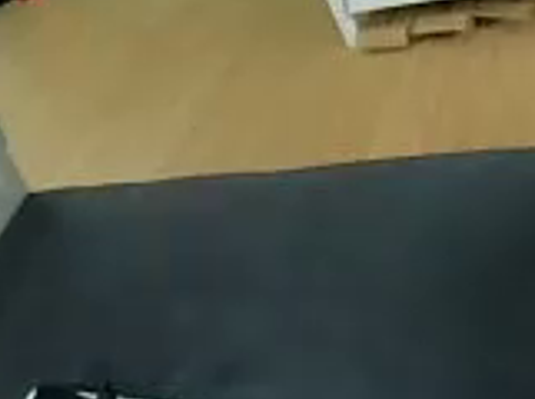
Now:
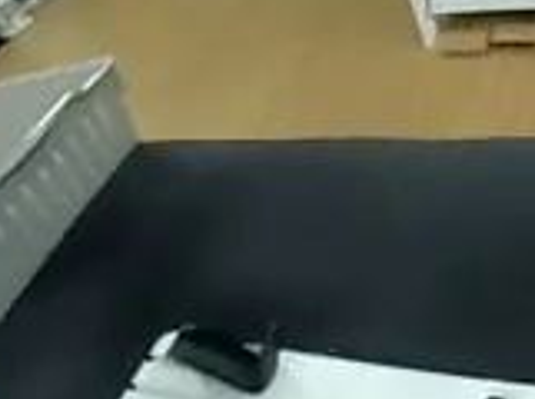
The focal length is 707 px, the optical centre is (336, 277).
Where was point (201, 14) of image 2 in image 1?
[130, 33]
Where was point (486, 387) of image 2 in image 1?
out of view
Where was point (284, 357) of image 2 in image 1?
out of view
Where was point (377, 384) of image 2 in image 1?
out of view
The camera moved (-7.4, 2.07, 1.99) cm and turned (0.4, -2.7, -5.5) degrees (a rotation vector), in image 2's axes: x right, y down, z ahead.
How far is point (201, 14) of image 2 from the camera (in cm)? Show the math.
Same point in image 1: (130, 33)
Lens distortion: too large to triangulate
Depth by eye: about 300.6 cm
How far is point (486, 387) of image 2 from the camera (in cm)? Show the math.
Same point in image 1: out of view, so can't triangulate
Depth by eye: about 29.7 cm
